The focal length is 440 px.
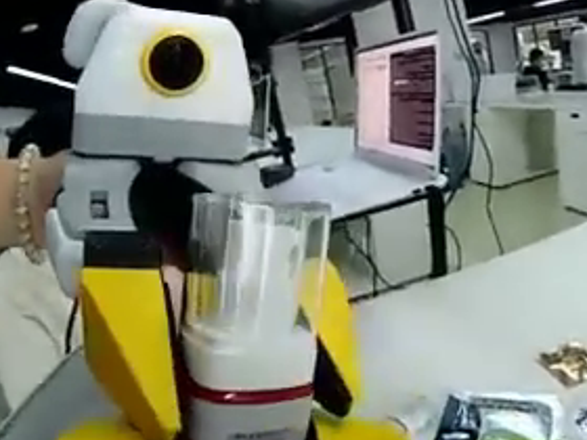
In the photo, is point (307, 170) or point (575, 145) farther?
point (575, 145)

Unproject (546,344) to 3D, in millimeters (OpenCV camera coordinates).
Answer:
(294, 141, 436)

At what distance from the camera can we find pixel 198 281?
89 millimetres

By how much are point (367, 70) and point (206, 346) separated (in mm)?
901

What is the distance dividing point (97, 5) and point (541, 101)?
3609mm

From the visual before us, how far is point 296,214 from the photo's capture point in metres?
0.087

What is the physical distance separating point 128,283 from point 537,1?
247.64 inches

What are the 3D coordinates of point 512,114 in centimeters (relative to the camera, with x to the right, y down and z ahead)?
(187.8, -87.8, 336.5)

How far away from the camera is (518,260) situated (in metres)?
0.656

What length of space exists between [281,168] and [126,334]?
0.877m

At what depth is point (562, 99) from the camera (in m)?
2.922

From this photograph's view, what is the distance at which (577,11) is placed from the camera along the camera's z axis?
4.445 meters

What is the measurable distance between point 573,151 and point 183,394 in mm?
3127

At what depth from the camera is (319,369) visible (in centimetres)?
9.9

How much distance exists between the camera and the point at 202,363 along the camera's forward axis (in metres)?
0.082

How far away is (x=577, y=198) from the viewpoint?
8.393ft

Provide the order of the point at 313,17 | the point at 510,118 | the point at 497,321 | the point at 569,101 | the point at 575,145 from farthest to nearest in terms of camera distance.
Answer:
the point at 510,118 → the point at 569,101 → the point at 575,145 → the point at 313,17 → the point at 497,321

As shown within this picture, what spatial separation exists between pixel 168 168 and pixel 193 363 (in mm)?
115

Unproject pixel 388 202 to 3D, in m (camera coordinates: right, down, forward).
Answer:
(0.148, -0.027, 0.675)

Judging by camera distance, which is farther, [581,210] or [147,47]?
[581,210]

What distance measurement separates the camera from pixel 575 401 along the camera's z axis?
0.338 metres

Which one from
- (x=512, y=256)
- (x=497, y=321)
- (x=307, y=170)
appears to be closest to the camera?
(x=497, y=321)

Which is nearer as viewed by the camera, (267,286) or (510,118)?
(267,286)
